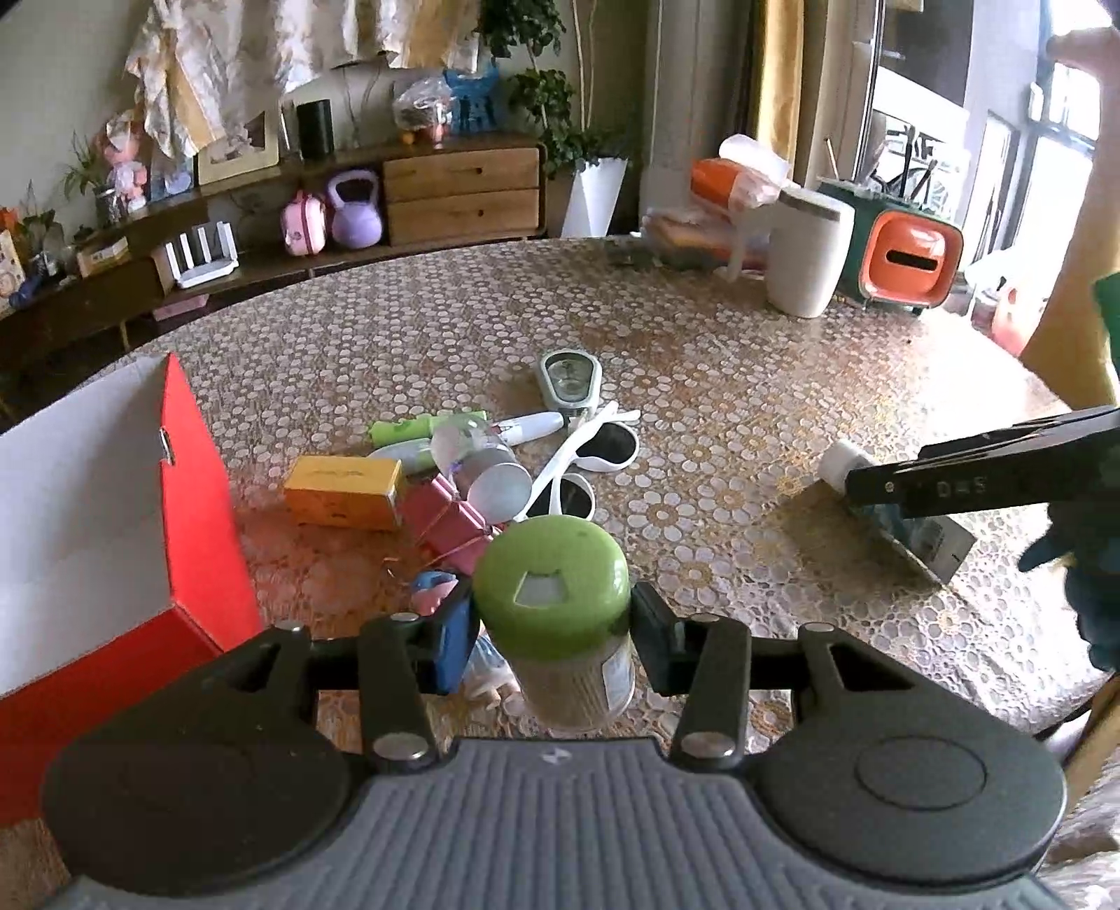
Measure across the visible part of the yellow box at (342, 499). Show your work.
Real span ≈ 4.3 cm
Endpoints: (340, 528), (345, 456)
Apparent span = √((345 - 340)² + (528 - 456)²) = 72 px
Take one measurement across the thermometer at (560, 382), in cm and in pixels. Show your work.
Real span ≈ 4.6 cm
Endpoints: (539, 382), (600, 382)
Apparent span = 600 - 539 = 61 px
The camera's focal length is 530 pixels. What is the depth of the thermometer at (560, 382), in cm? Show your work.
Distance = focal length · real span / apparent span = 530 · 4.6 / 61 = 40.0 cm
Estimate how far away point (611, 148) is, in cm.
158.3
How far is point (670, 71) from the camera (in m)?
1.34
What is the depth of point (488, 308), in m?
0.51
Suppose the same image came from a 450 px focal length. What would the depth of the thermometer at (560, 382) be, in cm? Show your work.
Distance = focal length · real span / apparent span = 450 · 4.6 / 61 = 33.9 cm
